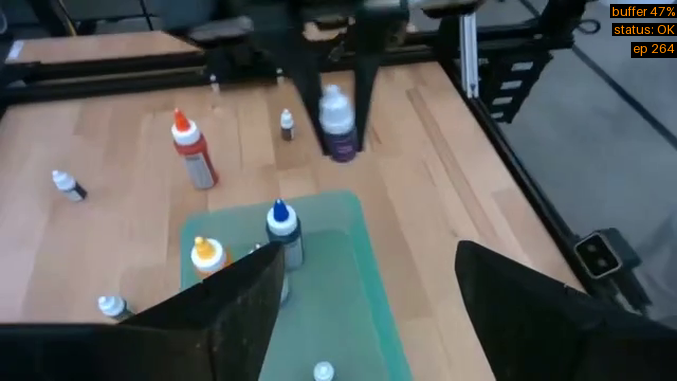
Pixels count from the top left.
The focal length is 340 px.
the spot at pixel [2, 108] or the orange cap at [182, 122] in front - The orange cap at [182, 122]
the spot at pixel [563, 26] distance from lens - 0.652 metres
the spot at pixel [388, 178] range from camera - 0.481 metres
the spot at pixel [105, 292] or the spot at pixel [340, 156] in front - The spot at pixel [340, 156]
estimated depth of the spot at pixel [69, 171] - 0.460 metres
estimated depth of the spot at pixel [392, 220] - 0.441 metres
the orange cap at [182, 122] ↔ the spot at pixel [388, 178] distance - 0.269 metres
